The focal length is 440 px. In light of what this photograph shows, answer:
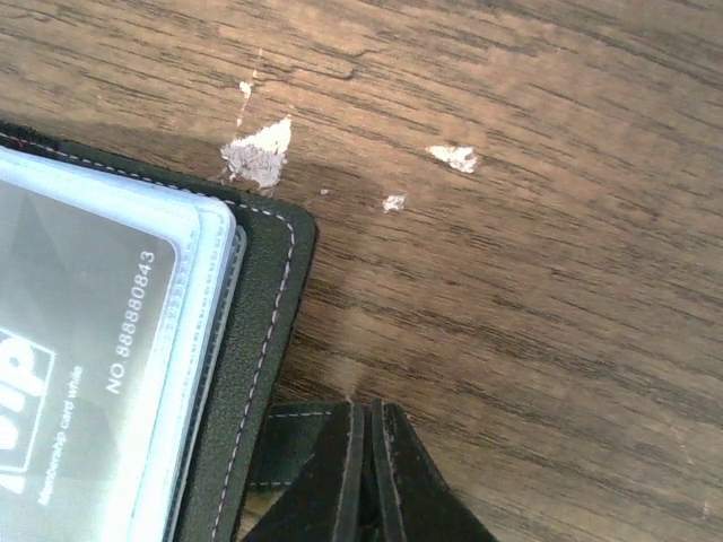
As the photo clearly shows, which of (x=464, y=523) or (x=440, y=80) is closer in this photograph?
(x=464, y=523)

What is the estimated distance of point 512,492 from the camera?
0.319ft

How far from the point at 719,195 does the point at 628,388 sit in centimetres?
4.5

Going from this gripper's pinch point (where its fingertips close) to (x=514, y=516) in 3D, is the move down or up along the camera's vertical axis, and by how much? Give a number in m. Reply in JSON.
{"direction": "down", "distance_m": 0.021}

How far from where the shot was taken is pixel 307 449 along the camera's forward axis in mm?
91

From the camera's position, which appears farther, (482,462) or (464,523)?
(482,462)

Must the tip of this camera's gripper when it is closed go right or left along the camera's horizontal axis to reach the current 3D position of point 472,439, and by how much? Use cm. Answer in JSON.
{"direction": "right", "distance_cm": 2.4}

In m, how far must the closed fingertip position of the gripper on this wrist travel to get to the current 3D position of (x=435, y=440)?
0.016

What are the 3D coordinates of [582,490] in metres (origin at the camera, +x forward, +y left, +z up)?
(0.096, -0.049, -0.049)

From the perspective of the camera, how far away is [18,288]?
83mm

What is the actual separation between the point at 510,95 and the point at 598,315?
0.051 m

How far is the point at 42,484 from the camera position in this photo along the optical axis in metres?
0.085

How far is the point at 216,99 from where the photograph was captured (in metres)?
0.096

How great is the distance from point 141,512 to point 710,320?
121 mm

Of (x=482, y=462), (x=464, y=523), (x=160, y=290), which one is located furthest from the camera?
(x=482, y=462)

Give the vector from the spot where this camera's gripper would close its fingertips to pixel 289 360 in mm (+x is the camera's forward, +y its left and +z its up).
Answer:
(4, 17, 14)

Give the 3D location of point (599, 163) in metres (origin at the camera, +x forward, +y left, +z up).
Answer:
(0.092, -0.051, 0.023)

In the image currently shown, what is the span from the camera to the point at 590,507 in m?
0.096

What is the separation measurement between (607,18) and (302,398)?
0.340 ft

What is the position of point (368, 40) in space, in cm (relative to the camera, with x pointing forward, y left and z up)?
(9.4, -0.2, 4.9)

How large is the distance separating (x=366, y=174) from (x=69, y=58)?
2.84 inches

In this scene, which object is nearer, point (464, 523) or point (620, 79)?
point (464, 523)

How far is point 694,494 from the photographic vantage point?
95 mm

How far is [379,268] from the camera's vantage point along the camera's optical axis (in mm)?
96

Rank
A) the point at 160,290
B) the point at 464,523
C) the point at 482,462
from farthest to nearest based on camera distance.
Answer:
the point at 482,462 → the point at 160,290 → the point at 464,523

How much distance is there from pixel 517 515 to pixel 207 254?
87mm

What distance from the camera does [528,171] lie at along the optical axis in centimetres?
9.3
